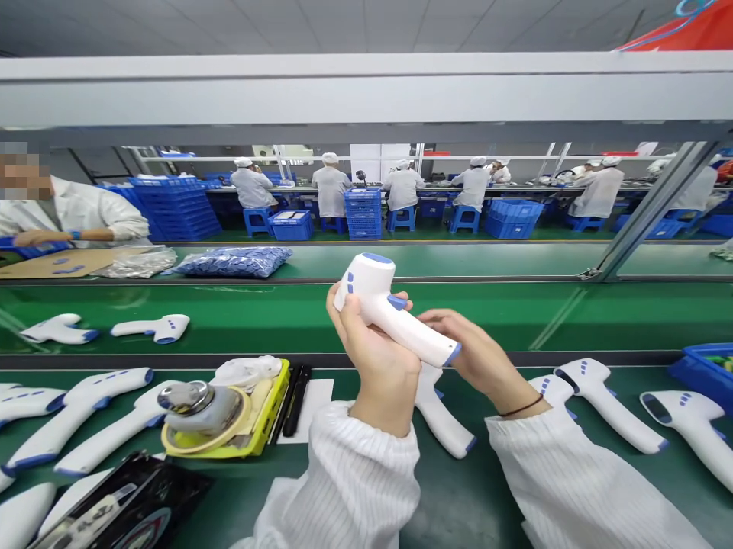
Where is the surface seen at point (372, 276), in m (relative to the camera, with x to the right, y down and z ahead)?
(0.006, 0.003, 0.214)

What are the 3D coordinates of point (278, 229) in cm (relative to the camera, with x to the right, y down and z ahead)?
(-130.7, -88.4, 359.9)

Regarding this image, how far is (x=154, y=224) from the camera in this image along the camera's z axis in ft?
11.70

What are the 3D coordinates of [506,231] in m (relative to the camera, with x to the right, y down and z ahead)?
(2.079, -0.849, 3.459)

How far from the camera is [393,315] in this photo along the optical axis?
21.8cm

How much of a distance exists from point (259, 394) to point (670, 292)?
3.907 feet

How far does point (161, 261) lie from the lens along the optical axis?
96.7cm

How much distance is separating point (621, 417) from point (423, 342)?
1.188 feet

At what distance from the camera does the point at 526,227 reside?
131.93 inches

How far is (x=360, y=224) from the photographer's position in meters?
3.21

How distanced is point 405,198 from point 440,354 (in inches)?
132.00

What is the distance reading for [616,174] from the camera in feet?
11.76

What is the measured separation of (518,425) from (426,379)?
15.7cm

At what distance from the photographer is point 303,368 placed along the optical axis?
0.41m

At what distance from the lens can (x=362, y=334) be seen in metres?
0.20

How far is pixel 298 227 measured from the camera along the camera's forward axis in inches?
132.45
